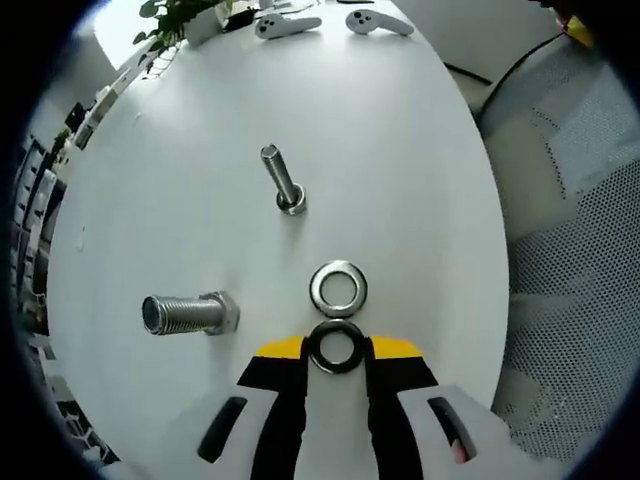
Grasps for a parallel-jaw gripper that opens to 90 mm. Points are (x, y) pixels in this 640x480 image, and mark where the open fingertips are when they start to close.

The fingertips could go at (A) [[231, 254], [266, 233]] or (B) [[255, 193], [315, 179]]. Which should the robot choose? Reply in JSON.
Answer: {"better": "B", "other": "misses"}

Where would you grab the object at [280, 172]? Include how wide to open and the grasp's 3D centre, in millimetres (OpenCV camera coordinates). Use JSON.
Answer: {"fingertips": [[265, 194], [302, 174]], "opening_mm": 25, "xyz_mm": [-29, -35, 118]}

